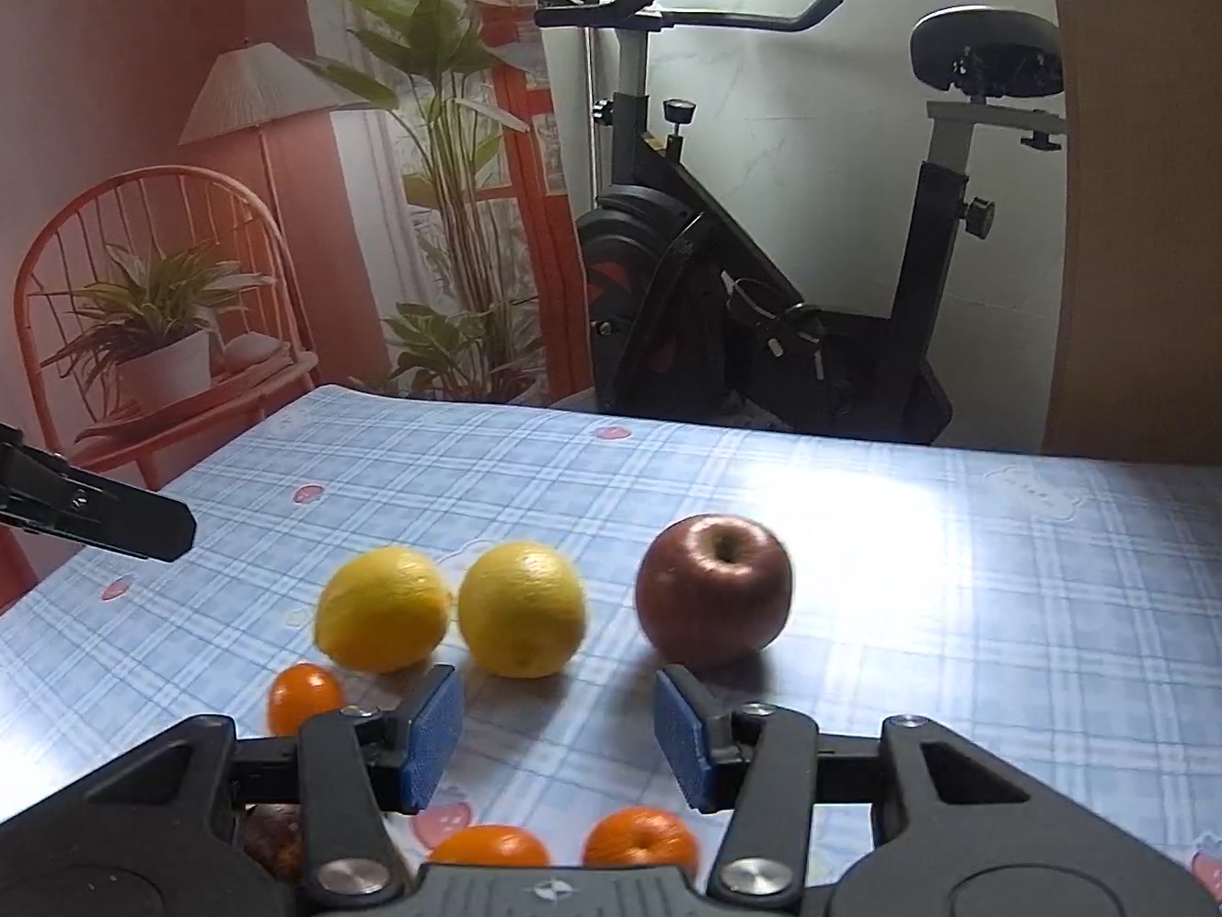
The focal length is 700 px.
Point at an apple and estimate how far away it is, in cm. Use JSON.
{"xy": [713, 589], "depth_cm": 24.9}
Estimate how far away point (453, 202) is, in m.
1.018
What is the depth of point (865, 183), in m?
1.056
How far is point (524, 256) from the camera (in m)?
1.124
